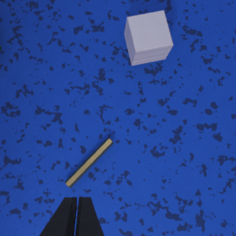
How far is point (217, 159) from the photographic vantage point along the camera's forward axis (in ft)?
1.008

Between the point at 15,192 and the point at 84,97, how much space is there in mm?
123

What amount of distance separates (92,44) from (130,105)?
0.083 m

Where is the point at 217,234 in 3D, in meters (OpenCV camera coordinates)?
(0.100, 0.119, 0.293)

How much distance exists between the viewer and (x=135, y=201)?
0.965ft

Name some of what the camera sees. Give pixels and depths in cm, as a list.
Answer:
- block [147, 37]: 28.6 cm

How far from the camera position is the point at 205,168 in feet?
1.000

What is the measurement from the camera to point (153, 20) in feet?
0.951

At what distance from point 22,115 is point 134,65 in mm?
135

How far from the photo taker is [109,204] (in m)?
0.292

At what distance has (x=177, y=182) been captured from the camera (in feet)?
0.985

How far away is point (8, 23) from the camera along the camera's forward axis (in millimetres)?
321

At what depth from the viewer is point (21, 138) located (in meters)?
0.299

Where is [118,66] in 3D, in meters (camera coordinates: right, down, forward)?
(0.000, -0.058, 0.320)
